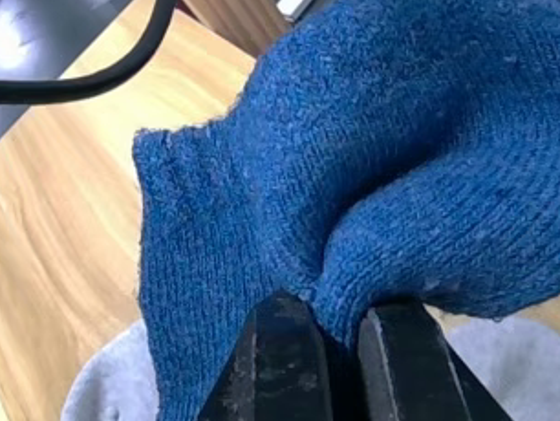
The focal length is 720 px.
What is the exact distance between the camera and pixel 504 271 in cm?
8.8

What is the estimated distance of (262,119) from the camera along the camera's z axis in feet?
0.341

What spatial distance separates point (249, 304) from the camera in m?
0.109

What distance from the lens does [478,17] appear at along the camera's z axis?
0.301ft

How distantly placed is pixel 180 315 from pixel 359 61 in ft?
0.169

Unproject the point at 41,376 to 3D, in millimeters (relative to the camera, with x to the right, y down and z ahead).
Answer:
(-129, 90, 380)

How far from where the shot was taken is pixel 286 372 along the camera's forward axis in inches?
2.85

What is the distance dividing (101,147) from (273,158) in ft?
1.246

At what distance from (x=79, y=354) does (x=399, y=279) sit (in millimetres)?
319

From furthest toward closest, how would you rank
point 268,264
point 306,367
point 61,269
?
1. point 61,269
2. point 268,264
3. point 306,367

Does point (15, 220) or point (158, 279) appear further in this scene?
point (15, 220)

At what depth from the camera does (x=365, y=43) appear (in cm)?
9.5

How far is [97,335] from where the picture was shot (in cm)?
37.5

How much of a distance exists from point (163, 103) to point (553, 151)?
386 mm

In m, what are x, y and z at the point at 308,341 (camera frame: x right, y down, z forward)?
(0.003, 0.015, 0.079)

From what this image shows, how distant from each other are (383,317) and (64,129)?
1.469ft

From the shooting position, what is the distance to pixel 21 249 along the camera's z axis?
17.65 inches

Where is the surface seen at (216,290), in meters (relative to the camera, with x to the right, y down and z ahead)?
(-0.010, 0.013, 0.114)

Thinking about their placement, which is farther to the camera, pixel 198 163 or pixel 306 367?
pixel 198 163

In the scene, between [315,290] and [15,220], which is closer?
[315,290]

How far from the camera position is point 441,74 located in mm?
93

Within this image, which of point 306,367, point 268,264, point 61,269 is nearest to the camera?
point 306,367
